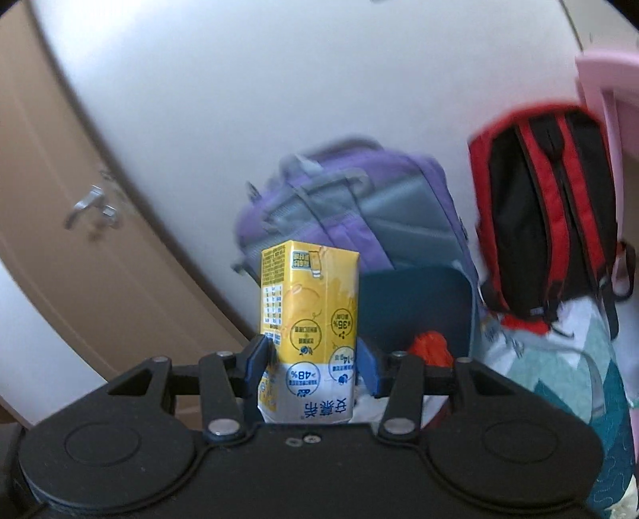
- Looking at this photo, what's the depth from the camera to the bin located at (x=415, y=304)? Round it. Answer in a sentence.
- Seen from the camera, the bin located at (x=415, y=304) lies at a depth of 34 centimetres.
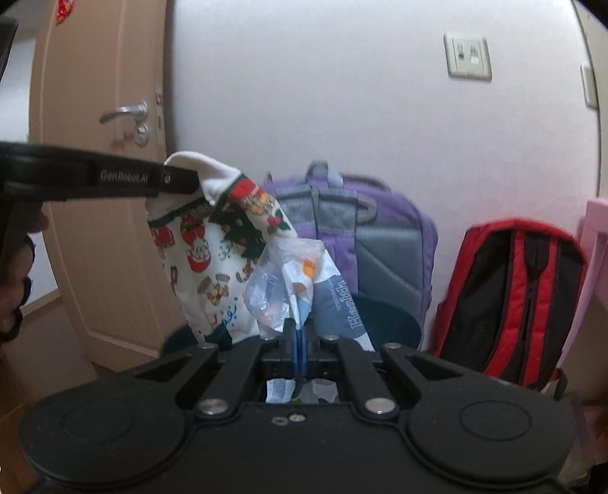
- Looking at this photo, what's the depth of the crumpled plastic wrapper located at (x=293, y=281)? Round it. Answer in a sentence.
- Seen from the camera, the crumpled plastic wrapper located at (x=293, y=281) lies at a depth of 14 centimetres.
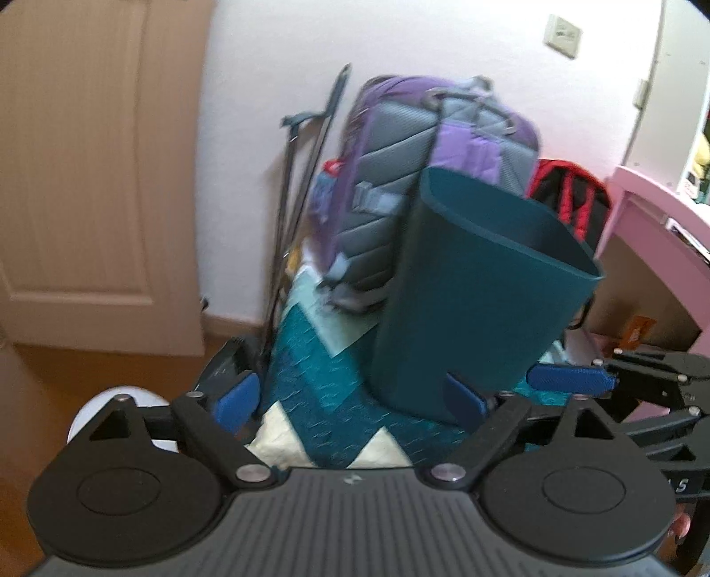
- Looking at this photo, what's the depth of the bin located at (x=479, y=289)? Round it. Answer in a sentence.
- Seen from the camera, the bin located at (x=479, y=289) lies at a depth of 30 centimetres.
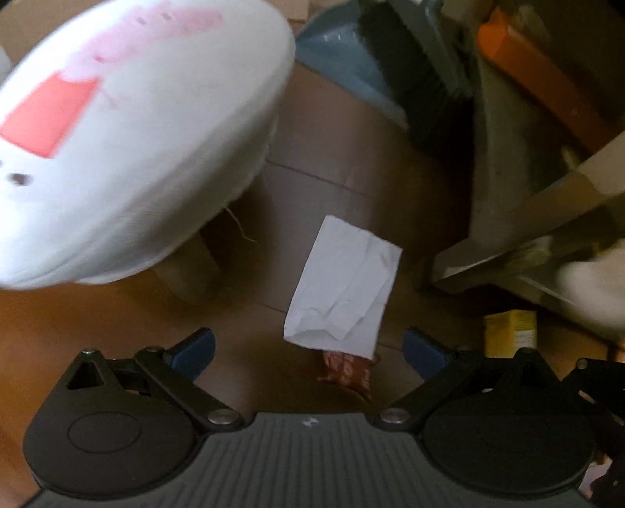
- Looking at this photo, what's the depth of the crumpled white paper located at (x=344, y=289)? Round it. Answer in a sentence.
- Seen from the camera, the crumpled white paper located at (x=344, y=289) lies at a depth of 28 centimetres.
